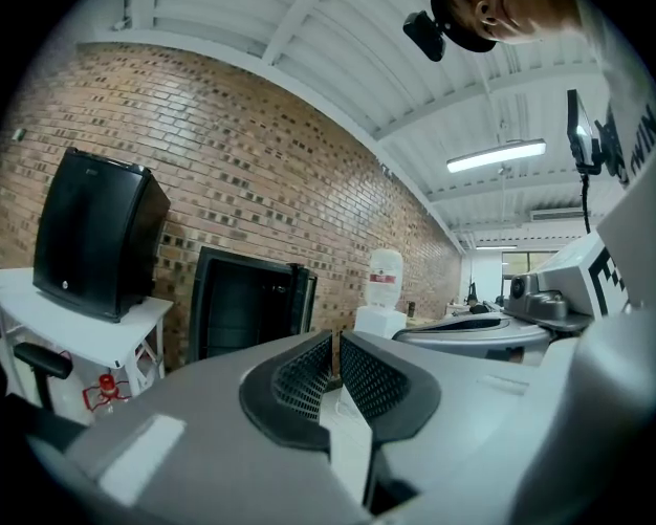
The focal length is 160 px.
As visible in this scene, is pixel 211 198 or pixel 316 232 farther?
pixel 316 232

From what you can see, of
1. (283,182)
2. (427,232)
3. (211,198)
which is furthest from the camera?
(427,232)

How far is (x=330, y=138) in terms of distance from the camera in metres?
1.161

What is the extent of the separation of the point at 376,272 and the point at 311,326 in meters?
0.606

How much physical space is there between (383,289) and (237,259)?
930 mm

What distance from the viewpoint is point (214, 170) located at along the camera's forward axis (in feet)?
2.314

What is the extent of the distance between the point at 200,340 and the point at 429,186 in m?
3.333

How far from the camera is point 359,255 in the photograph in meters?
1.373

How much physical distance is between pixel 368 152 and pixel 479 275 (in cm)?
488.9

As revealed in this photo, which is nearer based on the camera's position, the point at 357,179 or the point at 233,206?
the point at 233,206

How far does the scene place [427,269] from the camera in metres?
2.295

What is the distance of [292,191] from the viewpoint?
99.7 centimetres

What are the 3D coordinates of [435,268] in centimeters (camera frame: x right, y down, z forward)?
(197.2, 12.6, 256.3)

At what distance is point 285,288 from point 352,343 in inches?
22.62

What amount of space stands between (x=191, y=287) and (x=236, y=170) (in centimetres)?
70.1

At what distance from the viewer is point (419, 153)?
5.638 feet

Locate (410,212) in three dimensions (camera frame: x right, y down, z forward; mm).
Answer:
(1125, -688, 1951)

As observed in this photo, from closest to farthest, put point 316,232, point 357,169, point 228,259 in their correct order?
point 228,259, point 316,232, point 357,169

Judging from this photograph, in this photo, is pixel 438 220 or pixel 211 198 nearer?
pixel 211 198

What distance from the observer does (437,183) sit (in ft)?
7.258

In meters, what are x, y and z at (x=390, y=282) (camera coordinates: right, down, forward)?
(0.437, 0.142, 1.059)

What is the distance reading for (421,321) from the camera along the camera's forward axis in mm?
1546

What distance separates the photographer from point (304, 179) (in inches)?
41.06
